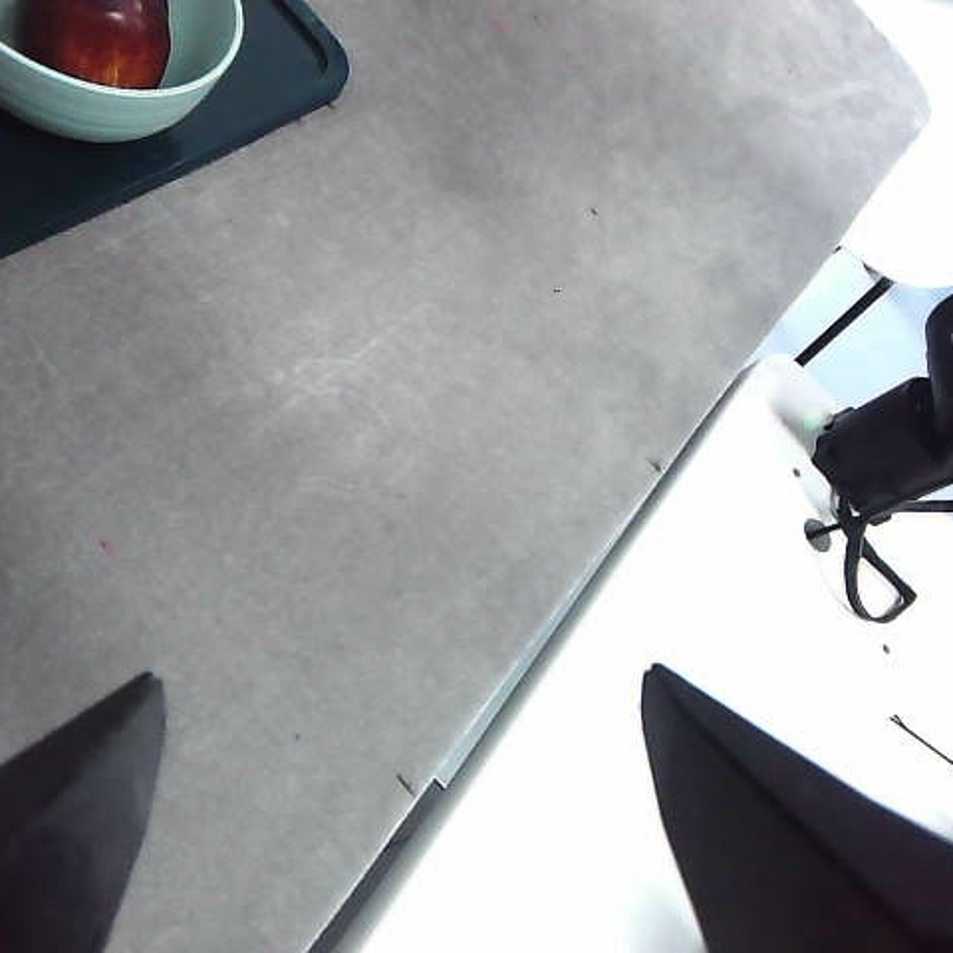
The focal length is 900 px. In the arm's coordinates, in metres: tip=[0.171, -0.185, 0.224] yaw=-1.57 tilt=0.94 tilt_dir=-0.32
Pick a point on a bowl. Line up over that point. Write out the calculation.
Bowl: at (84, 90)
Where the gripper would land: (151, 867)
Offset right in the image ≈ -0.070 m
Offset up in the image ≈ 0.251 m
Image right, in the arm's axes = (cos(yaw), sin(yaw)) = (cos(-1.57), sin(-1.57)) = (0.001, -1.000)
Image up, in the arm's axes = (-sin(yaw), cos(yaw)) = (1.000, 0.001)
Move = offset right × image right + offset up × image up = -0.070 × (0.001, -1.000) + 0.251 × (1.000, 0.001) = (0.251, 0.070) m
Goal = tip + move = (0.171, -0.185) + (0.251, 0.070) = (0.422, -0.115) m
Length of the move = √(0.251² + 0.070²) = 0.261 m
Lined up before moving (within 0.02 m)? 0.261 ≥ 0.02, so no
